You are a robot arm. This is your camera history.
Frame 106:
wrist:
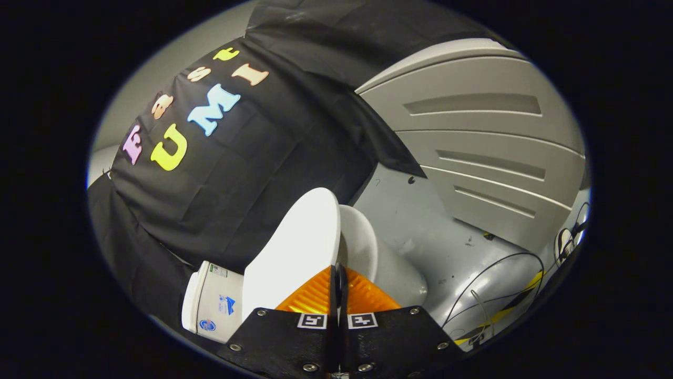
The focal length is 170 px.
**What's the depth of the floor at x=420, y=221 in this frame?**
Around 67.0 cm

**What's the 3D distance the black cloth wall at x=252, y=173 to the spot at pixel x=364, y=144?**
Around 76.9 cm

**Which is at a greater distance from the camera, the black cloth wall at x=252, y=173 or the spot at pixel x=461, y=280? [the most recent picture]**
The black cloth wall at x=252, y=173

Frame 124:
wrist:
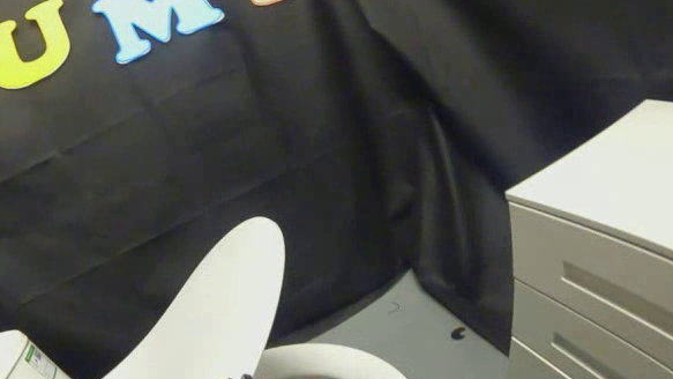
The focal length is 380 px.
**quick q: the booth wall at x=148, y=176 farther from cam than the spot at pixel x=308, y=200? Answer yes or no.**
No

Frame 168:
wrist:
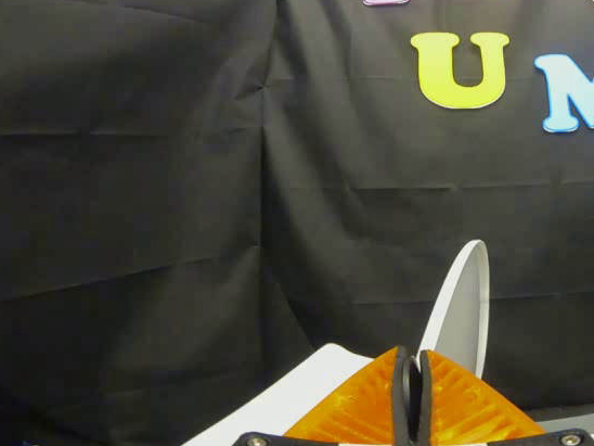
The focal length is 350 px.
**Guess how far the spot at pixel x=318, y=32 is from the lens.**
Around 109.9 cm

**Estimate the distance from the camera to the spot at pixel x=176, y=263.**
Around 88.2 cm

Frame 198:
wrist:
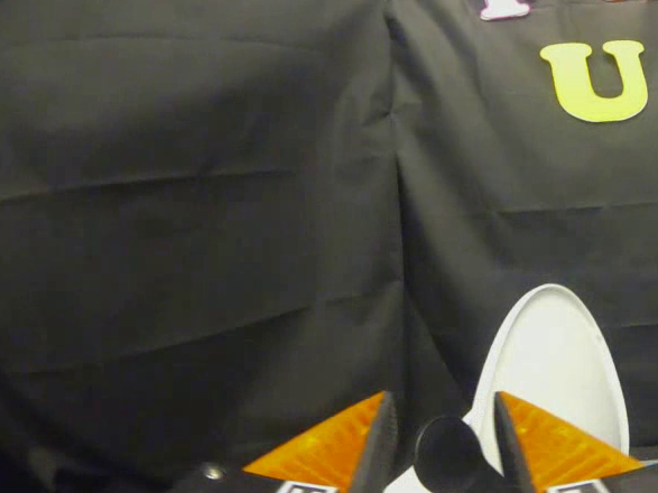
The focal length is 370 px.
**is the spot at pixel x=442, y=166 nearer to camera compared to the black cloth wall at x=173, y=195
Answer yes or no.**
No

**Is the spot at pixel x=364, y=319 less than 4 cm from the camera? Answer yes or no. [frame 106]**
No

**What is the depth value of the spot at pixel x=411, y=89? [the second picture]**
Around 112.6 cm

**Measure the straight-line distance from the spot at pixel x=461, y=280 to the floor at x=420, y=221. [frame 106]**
Around 34.1 cm

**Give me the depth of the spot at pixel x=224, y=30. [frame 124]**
Around 103.6 cm

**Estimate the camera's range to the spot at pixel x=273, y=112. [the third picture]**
Around 113.8 cm

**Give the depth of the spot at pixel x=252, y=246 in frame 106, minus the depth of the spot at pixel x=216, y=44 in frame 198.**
30.2 cm

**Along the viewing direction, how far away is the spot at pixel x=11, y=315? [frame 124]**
Around 77.8 cm

